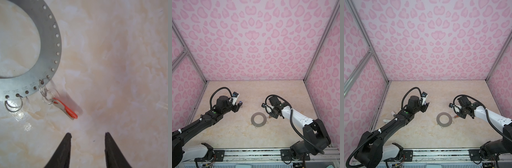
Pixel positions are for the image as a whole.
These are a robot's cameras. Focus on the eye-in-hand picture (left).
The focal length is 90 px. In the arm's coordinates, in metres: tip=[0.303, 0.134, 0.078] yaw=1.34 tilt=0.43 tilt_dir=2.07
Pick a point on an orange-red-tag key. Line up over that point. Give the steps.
Orange-red-tag key: pixel (66, 108)
Spot straight below the gripper: (73, 108)
Offset right in the image: about -0.011 m
Offset up in the image: about 0.005 m
Image right, in the arm's axes = (cos(yaw), sin(yaw)) = (cos(1.34), sin(1.34)) = (0.229, 0.973)
Image up, in the arm's axes = (-sin(yaw), cos(yaw)) = (-0.973, 0.229)
Move = offset right * image right + offset up * image up = -0.011 * (0.229, 0.973) + 0.005 * (-0.973, 0.229) = (-0.007, -0.010) m
New position = tip + move = (0.303, 0.134) + (-0.007, -0.010) = (0.296, 0.124) m
Length of the move = sqrt((-0.007)^2 + (-0.010)^2) = 0.012 m
Already lined up (within 0.02 m)? 0.012 < 0.02, so yes
